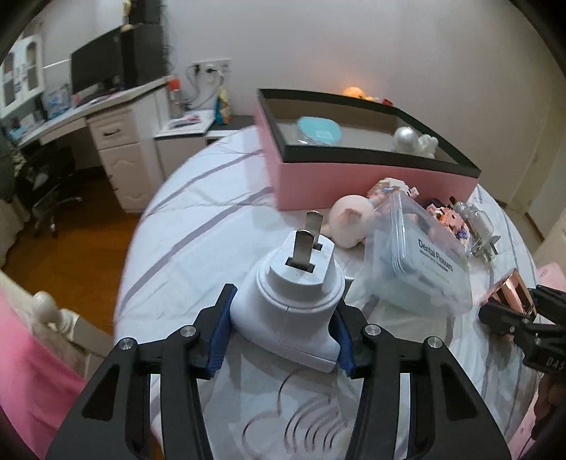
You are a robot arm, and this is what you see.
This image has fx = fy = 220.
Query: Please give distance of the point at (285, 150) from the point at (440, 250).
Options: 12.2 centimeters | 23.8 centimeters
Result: 12.2 centimeters
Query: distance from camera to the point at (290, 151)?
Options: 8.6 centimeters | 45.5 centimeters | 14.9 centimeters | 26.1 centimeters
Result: 14.9 centimeters
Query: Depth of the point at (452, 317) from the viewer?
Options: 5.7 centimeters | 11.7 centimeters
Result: 11.7 centimeters
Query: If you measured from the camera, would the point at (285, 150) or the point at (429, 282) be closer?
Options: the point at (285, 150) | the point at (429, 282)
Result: the point at (429, 282)
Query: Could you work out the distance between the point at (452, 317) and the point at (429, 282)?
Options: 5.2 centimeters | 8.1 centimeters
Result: 8.1 centimeters
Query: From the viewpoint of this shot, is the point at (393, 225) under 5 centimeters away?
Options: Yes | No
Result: No
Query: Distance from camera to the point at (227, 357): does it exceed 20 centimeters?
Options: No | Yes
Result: No
